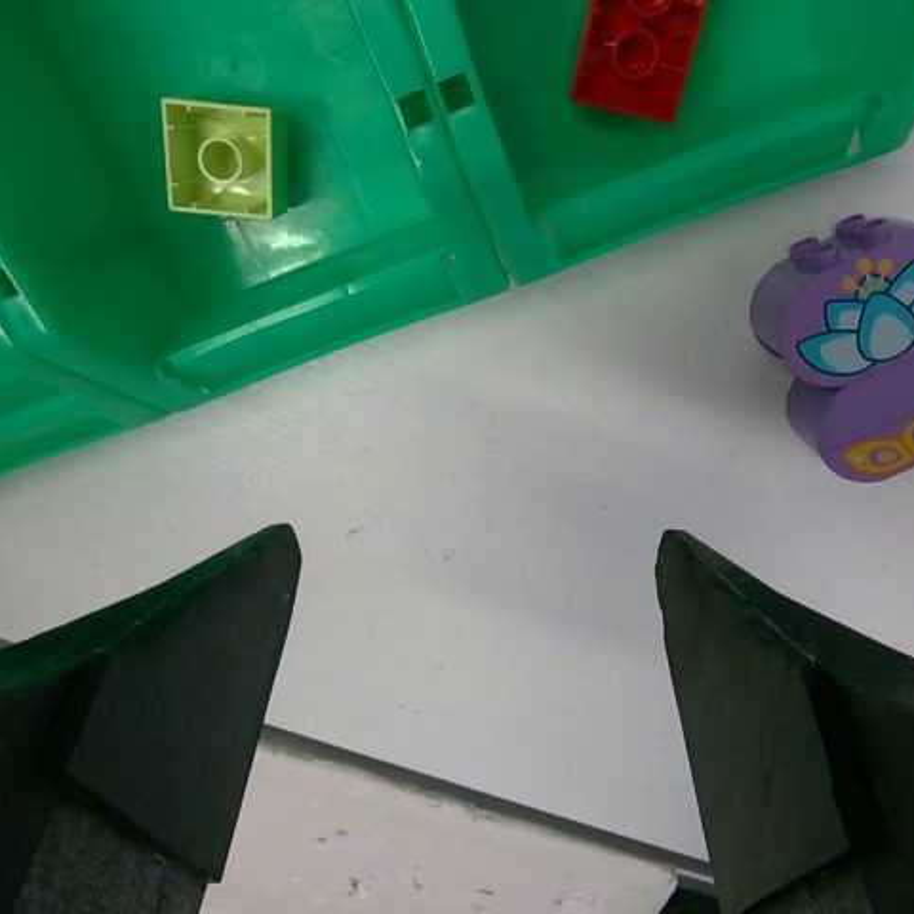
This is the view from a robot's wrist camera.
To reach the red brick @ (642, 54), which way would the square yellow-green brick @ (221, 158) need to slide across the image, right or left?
Right.

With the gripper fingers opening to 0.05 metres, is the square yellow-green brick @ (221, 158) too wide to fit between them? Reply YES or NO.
NO.

